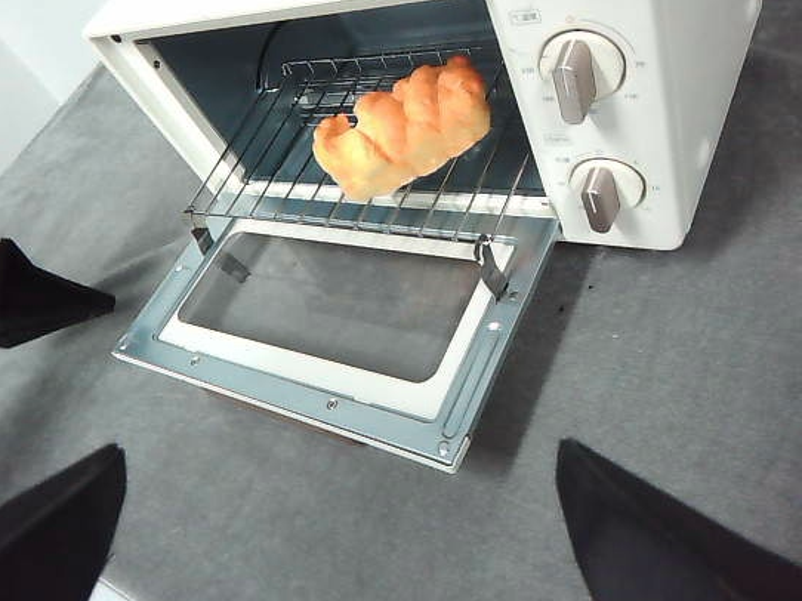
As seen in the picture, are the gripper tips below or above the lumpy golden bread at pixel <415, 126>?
Below.
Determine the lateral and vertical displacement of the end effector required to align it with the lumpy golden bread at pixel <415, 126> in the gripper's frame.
Right: 4.2 centimeters; up: 2.8 centimeters.
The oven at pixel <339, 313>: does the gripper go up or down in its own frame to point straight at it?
Down.
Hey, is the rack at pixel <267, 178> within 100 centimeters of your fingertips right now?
Yep.
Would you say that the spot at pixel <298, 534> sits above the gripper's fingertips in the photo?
Nope.
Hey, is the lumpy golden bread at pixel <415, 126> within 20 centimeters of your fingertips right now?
Nope.
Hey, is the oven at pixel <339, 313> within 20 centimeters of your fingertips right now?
Nope.
